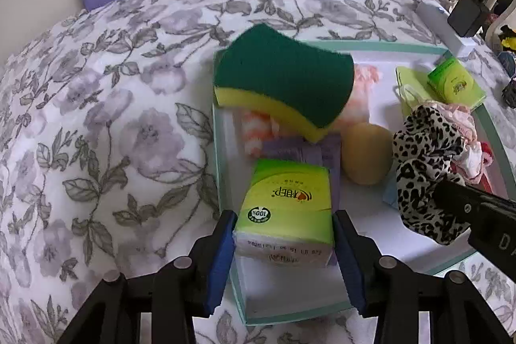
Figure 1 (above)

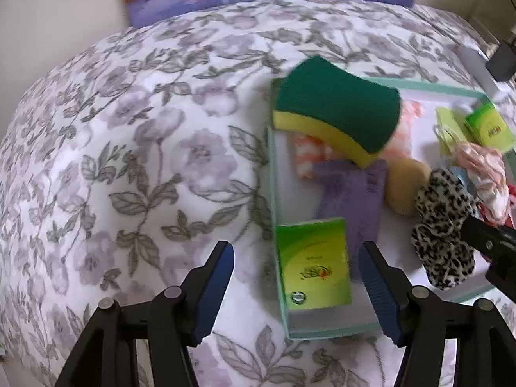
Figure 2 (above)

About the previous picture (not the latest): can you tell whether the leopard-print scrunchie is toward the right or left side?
right
